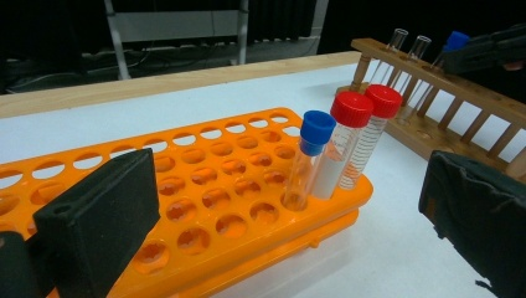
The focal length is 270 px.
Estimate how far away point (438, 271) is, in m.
0.203
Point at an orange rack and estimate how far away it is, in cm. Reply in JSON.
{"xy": [225, 232], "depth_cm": 16.0}
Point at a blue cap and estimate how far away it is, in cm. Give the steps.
Location: (318, 124)
Opposite edges: (310, 156), (321, 112)
Span in pixels = sqrt((321 - 310)**2 + (156 - 112)**2) = 45 px
Physical span ~ 2.3 cm
Distance = focal length * physical span / span in pixels = 270 * 2.3 / 45 = 13.8 cm
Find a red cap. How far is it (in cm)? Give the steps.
Location: (351, 109)
Opposite edges: (334, 100), (368, 118)
Span in pixels = sqrt((368 - 334)**2 + (118 - 100)**2) = 38 px
Physical span ~ 2.0 cm
Distance = focal length * physical span / span in pixels = 270 * 2.0 / 38 = 14.2 cm
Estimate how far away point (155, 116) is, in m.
0.318
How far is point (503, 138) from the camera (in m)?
0.285
